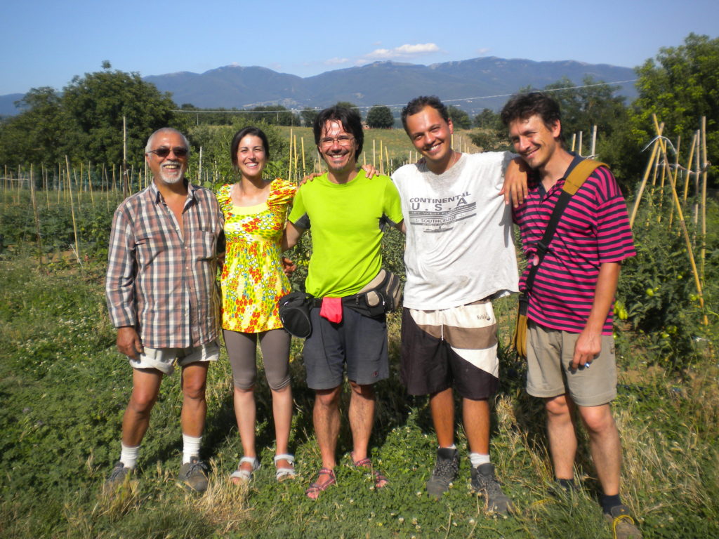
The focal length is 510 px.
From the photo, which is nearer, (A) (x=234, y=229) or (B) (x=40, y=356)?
(A) (x=234, y=229)

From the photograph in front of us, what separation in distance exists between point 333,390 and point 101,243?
7987mm

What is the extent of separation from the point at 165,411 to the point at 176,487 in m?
1.11

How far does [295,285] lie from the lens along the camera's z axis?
592cm

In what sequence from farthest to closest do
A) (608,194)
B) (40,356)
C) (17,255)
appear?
(17,255)
(40,356)
(608,194)

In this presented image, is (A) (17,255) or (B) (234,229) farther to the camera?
(A) (17,255)

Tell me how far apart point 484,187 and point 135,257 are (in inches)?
76.8

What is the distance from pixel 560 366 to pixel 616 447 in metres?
0.44

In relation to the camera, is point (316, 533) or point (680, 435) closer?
point (316, 533)

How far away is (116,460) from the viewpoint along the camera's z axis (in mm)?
3393

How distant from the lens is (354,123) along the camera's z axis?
2.87m

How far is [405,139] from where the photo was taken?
178 ft

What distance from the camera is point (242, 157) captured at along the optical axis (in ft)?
9.80

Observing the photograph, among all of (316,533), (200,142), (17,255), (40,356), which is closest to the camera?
(316,533)

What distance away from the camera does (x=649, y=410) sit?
12.4 feet

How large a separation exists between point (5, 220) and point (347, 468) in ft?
44.0

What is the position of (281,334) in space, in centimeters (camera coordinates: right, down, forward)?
(-47, 39, 305)

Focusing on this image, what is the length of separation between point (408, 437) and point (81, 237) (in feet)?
34.7

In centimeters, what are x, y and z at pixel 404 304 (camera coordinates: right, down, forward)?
(26, 20, 292)

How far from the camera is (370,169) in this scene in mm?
2939

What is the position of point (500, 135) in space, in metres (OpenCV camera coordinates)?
(8.84, -8.36, 31.98)

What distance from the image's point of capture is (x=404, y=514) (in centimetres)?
285

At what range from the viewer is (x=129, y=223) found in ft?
9.21
